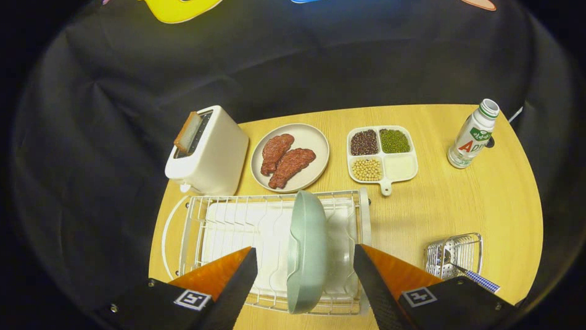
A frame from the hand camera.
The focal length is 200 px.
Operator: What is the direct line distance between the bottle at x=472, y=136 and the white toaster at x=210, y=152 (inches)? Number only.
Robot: 21.1
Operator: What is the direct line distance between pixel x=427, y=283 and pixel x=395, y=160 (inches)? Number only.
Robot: 14.9
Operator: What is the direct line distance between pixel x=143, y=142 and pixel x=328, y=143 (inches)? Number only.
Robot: 31.0
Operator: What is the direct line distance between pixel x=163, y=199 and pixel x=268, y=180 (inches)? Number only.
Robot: 17.2
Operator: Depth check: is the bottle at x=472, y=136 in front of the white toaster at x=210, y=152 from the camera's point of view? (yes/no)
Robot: yes
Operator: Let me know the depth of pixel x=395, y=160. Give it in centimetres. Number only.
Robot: 40.6
